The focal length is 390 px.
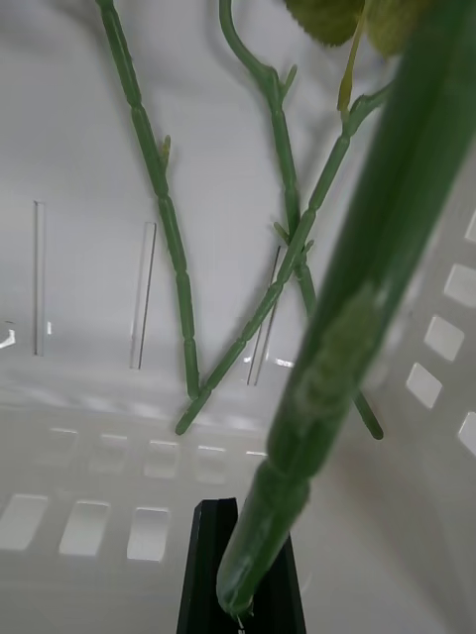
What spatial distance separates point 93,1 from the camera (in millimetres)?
134

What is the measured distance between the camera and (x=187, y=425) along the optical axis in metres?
0.202

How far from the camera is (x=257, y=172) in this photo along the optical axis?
158mm

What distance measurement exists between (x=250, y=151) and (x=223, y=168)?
1.3 cm

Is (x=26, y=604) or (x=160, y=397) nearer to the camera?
(x=26, y=604)

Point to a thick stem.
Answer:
[341,376]

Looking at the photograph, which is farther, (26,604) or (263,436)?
(263,436)

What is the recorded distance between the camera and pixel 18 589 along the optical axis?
132mm

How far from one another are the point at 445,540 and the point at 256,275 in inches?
5.25

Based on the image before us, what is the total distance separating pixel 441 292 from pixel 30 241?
181mm

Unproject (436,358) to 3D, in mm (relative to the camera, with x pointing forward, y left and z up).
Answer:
(176, -92, -18)

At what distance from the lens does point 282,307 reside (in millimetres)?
182

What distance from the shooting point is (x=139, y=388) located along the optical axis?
0.196m

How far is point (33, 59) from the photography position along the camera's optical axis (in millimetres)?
140

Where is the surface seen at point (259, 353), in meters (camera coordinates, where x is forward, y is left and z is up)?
(0.191, -0.013, -0.017)

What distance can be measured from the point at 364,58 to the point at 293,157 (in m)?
0.043

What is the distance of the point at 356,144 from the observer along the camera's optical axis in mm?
156
